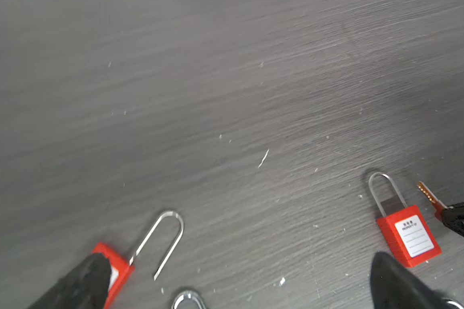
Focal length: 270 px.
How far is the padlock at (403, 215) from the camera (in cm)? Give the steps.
Physical size ~ 4.3 cm
Edge pixels: (380, 228), (418, 207)
Size in pixels = sqrt((418 - 380)**2 + (228 - 207)**2) = 43 px
Distance = focal length * physical size / size in pixels = 270 * 4.3 / 43 = 27.0 cm
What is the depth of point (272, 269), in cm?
26.9
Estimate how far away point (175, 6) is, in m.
0.410
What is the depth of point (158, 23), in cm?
39.6
